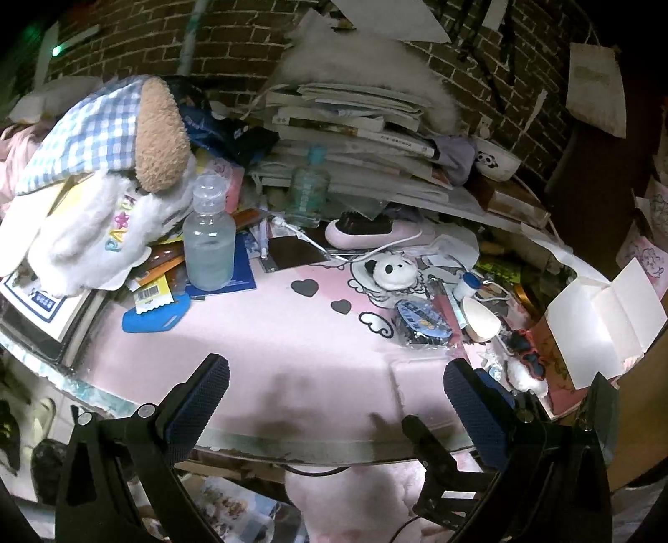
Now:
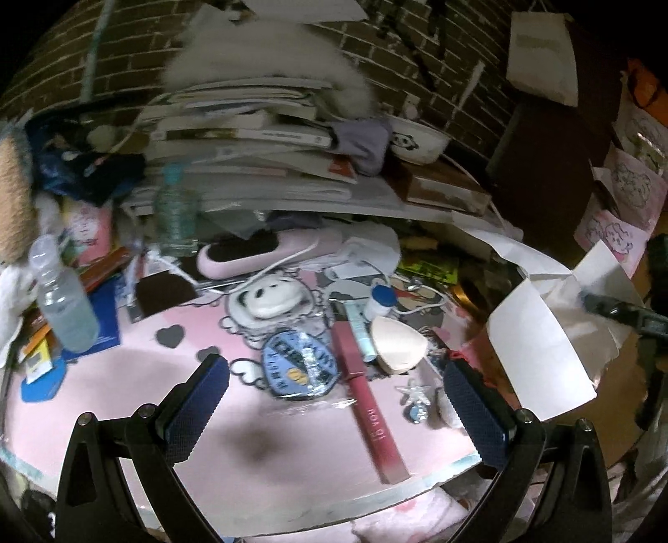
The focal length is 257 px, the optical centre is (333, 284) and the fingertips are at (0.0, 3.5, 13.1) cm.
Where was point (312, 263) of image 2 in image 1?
[412, 250]
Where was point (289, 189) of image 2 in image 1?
[402, 186]
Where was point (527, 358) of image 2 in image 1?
[576, 342]
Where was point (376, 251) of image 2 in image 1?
[460, 248]
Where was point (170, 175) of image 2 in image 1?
[313, 155]
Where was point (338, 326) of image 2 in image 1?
[441, 299]
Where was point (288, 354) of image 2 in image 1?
[416, 311]
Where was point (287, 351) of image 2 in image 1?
[415, 309]
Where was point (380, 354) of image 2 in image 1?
[470, 324]
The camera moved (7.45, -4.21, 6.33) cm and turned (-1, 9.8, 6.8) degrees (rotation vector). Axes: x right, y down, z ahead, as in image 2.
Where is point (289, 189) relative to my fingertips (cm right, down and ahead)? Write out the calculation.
In image 1: (402, 186)
Lens distortion: too large to triangulate
Depth by eye ≈ 28.6 cm
Right of the camera ≈ -5.2 cm
Down from the camera ≈ -11.3 cm
From the fingertips = (right, down, depth) - fingertips = (-5.2, -11.3, 28.6) - (0.0, 3.5, 13.1) = (-5.2, -14.8, 15.5) cm
Is that point where the fingertips would close? no
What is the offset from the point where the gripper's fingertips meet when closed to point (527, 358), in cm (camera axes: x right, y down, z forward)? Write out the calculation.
In image 1: (576, 342)
Lens distortion: too large to triangulate
Depth by eye ≈ 18.5 cm
Right of the camera ≈ 18.4 cm
Down from the camera ≈ 7.0 cm
From the fingertips = (right, down, depth) - fingertips = (18.4, 7.0, 18.5) - (0.0, 3.5, 13.1) = (18.4, 3.5, 5.4) cm
Is that point where the fingertips would close? no
